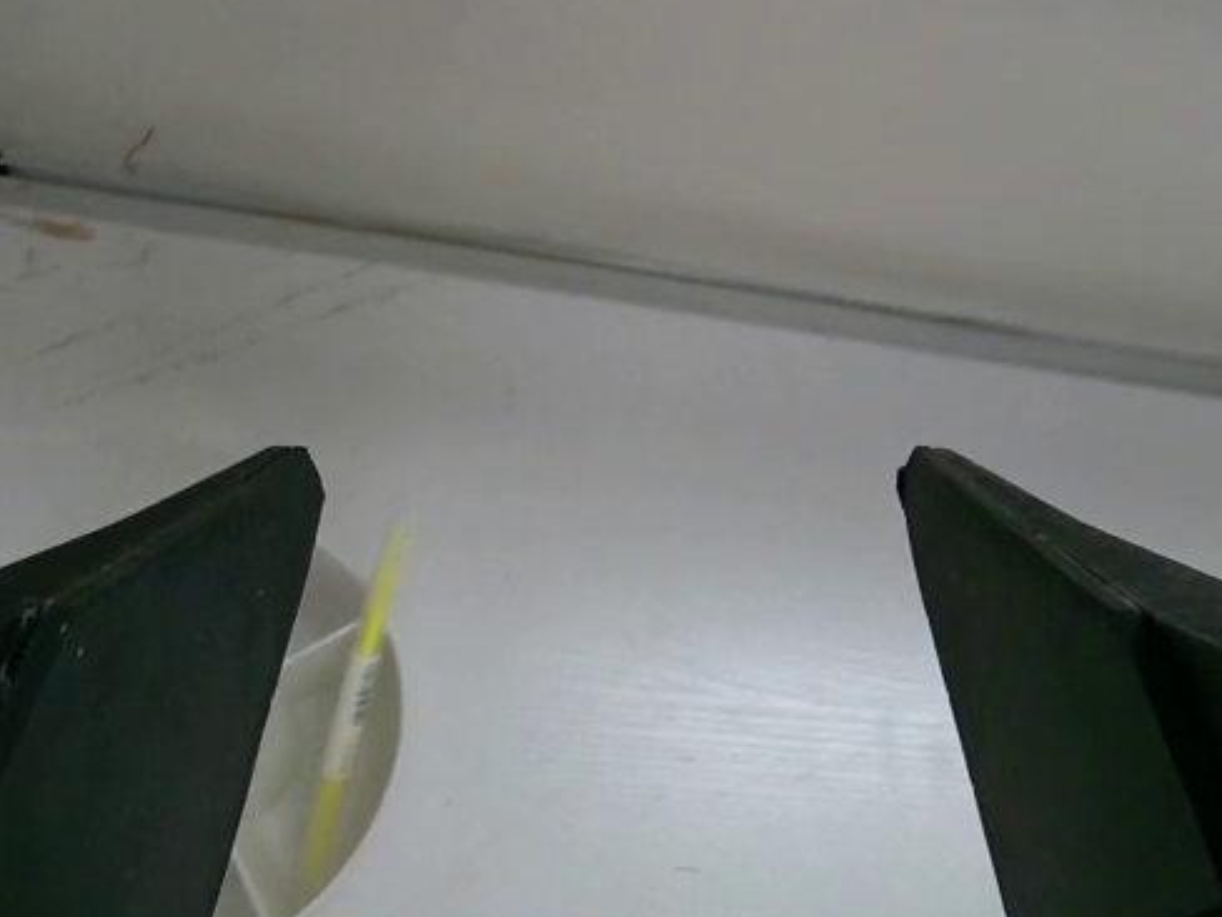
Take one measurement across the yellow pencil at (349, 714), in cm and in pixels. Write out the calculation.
Physical span ≈ 15.2 cm
Edges: (305, 887), (399, 526)
Apparent span = sqrt((399 - 305)^2 + (887 - 526)^2) = 373 px
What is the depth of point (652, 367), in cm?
51.5
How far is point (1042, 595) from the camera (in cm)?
9.8
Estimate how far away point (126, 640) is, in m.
0.096
